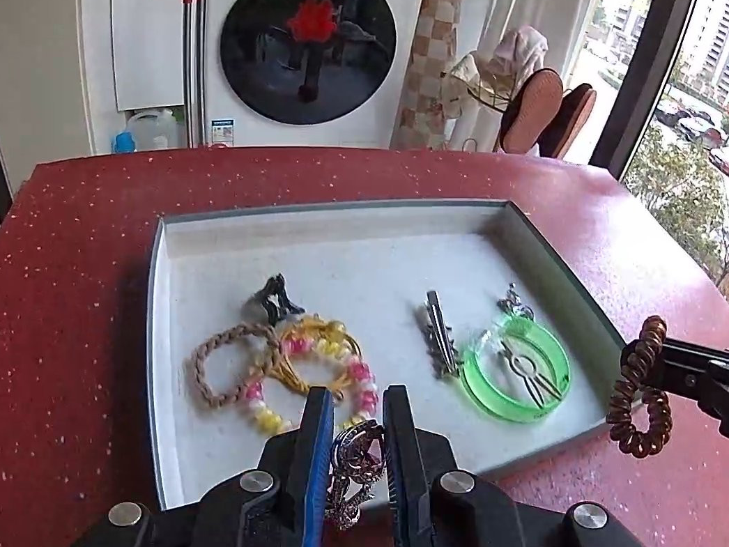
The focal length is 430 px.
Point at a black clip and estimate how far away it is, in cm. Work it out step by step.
Pixel: (274, 297)
Edge pixels: (264, 283), (286, 320)
Span in the image = sqrt((286 - 264)^2 + (320 - 283)^2) = 43 px
Physical span: about 2.6 cm
Distance from the camera = focal length * physical span / span in the image = 430 * 2.6 / 43 = 26.0 cm
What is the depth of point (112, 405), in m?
0.212
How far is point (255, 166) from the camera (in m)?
0.412
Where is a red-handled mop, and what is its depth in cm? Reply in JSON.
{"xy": [194, 42], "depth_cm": 81.8}
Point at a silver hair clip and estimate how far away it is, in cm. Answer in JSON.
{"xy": [438, 335], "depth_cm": 27.2}
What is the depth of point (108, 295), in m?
0.268
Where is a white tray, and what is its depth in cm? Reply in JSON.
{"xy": [159, 300], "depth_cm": 24.3}
